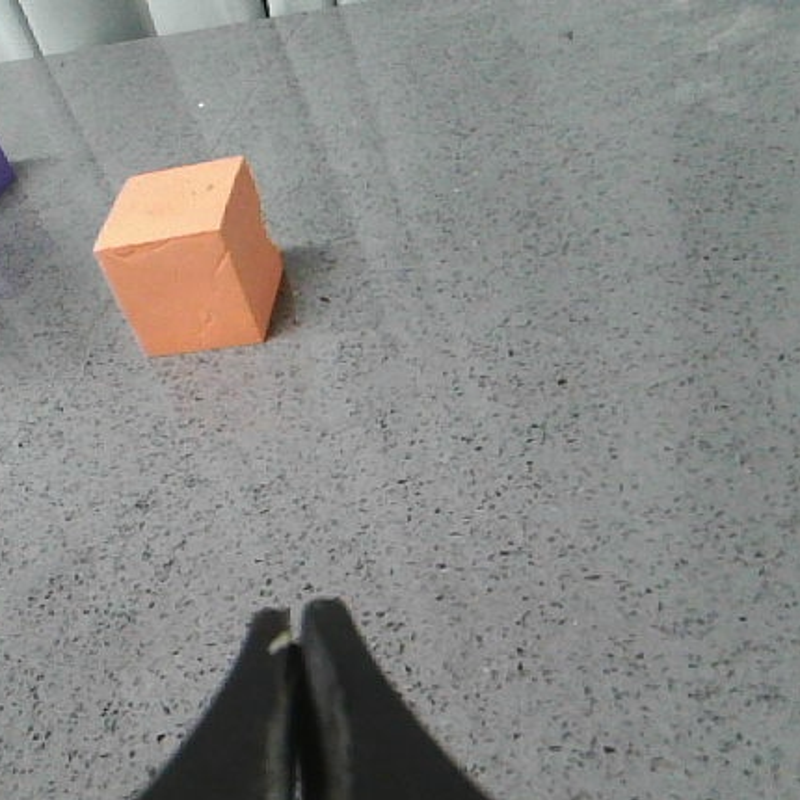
[request] How wide is the orange cube @ x=186, y=255, so I know how far to open the claw?
[reply] approximately 8.0 cm
